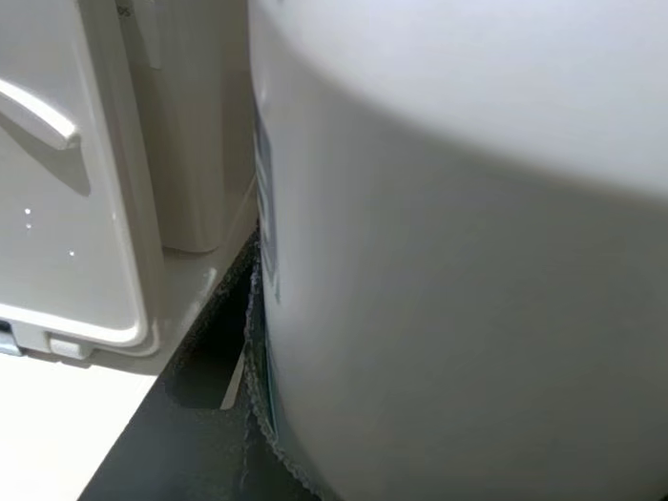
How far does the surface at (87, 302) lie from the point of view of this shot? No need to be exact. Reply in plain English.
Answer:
Estimated at 0.36 m.
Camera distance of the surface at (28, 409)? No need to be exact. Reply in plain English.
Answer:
0.38 m, roughly.
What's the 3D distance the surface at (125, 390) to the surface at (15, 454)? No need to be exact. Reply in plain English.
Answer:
Estimated: 0.07 m.
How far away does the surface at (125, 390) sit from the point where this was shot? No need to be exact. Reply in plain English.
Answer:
It's roughly 0.40 m from the lens.
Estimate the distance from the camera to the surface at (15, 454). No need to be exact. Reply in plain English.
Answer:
Roughly 0.37 m.
